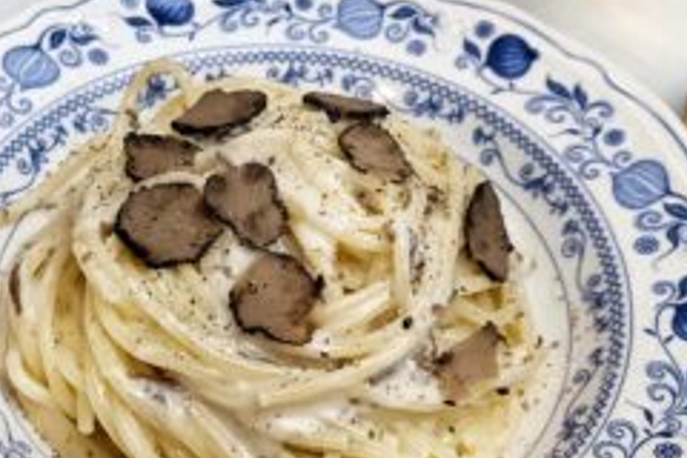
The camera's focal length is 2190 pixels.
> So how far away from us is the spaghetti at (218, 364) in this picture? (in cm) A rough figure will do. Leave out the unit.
56
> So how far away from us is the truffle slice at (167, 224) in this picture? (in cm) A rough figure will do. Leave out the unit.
57
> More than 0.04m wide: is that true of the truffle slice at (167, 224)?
No.
